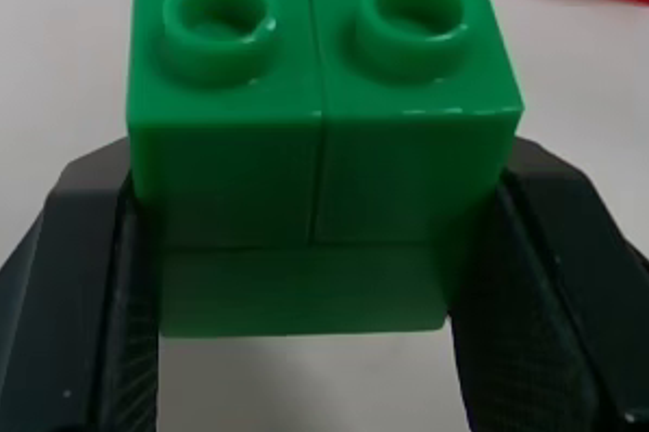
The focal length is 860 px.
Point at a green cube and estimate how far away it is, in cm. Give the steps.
Position in the image: (224, 100)
Opposite edges: (131, 55), (315, 55)
Size in the image = 315 - 131 = 184 px
Physical size ≈ 1.7 cm
Distance from the camera = focal length · physical size / size in the image = 860 · 1.7 / 184 = 7.9 cm
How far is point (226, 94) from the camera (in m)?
0.07
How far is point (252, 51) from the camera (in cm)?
7.3
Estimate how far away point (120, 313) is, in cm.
6.7
